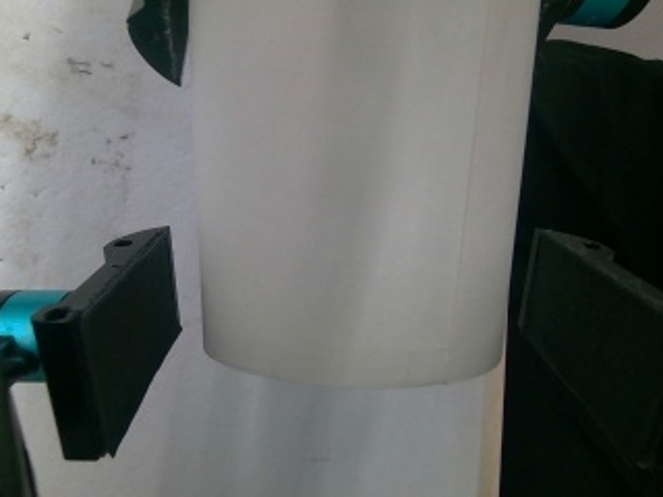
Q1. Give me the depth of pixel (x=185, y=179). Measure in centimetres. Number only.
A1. 16.0

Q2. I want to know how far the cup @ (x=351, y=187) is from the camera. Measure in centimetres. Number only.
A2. 6.9

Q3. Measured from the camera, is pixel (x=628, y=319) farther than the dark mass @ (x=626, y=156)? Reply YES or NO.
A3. NO

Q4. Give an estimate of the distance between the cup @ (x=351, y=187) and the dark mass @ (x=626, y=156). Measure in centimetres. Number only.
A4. 33.7

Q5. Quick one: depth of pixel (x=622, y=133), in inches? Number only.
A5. 13.0

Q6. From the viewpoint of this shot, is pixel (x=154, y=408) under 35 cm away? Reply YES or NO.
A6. YES

